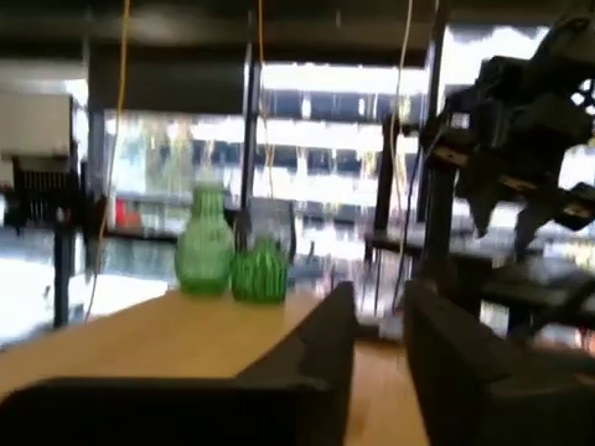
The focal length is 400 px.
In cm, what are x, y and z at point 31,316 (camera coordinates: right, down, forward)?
(-189.9, 67.5, 306.8)

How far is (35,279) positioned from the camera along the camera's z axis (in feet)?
12.258

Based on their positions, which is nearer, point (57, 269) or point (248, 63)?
point (57, 269)

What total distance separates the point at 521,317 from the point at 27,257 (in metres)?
4.074

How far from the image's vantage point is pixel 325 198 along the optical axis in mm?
3225

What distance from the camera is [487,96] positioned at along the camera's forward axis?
46.6 cm

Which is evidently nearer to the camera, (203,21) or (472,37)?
(472,37)

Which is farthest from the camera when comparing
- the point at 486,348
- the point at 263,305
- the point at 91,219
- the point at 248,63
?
the point at 248,63

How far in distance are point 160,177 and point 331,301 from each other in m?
3.628

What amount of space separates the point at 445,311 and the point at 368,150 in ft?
10.281

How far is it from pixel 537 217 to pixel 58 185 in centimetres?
279.3

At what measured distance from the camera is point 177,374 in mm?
299

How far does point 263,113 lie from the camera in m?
3.272

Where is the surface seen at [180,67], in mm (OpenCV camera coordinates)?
(-943, -1267, 3385)

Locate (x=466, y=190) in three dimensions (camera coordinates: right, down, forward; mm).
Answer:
(173, -34, 395)

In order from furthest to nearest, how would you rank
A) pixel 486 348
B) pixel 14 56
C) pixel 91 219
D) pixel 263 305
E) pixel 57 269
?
pixel 14 56
pixel 57 269
pixel 91 219
pixel 263 305
pixel 486 348

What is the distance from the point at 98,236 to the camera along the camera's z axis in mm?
2554

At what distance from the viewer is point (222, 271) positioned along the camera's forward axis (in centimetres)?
49.7

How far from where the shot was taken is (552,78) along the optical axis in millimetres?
365

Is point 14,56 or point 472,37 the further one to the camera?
point 14,56

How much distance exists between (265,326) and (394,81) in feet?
9.735

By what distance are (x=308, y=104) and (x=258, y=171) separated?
66.6 centimetres

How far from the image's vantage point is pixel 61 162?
2587 millimetres
